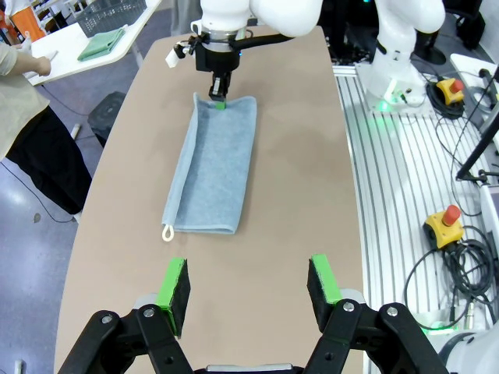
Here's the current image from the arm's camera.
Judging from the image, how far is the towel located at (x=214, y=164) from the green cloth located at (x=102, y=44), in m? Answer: 0.823 m.
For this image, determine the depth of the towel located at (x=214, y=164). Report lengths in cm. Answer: 59.0 cm.
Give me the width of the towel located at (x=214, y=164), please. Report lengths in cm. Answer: 15.6 cm.
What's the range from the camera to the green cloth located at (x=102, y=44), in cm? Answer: 92.5 cm.
